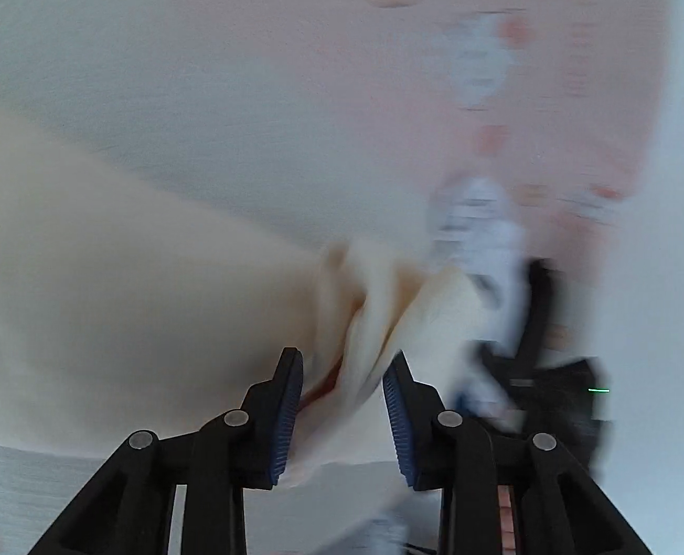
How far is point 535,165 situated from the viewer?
1.626 ft

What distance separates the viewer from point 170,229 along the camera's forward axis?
11.2 centimetres

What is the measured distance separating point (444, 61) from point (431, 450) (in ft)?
1.121

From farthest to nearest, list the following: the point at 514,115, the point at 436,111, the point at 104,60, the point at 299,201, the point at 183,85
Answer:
1. the point at 514,115
2. the point at 436,111
3. the point at 299,201
4. the point at 183,85
5. the point at 104,60

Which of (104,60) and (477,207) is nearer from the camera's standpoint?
(104,60)

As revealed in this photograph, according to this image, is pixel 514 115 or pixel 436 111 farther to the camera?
pixel 514 115

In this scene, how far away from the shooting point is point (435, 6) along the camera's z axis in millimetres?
211

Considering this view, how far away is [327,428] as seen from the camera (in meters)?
0.121

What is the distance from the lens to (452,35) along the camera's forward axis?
24.6cm

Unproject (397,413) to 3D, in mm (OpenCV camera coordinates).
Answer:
(17, 42, 92)

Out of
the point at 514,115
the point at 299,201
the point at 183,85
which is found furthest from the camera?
the point at 514,115

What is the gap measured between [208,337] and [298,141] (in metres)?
0.108

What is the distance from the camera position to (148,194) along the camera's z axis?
10.3 cm

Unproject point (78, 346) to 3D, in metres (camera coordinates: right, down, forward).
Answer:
(-0.093, 0.025, 0.084)

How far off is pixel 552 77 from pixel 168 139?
0.500 m

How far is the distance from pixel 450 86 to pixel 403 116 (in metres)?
0.116

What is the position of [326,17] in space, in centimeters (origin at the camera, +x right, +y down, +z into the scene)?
(-1.1, -16.8, 15.9)

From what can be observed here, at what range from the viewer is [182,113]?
108mm

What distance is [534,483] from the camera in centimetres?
5.1

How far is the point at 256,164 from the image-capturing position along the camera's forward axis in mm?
141

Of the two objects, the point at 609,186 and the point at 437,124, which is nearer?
the point at 437,124

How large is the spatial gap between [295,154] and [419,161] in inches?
5.93
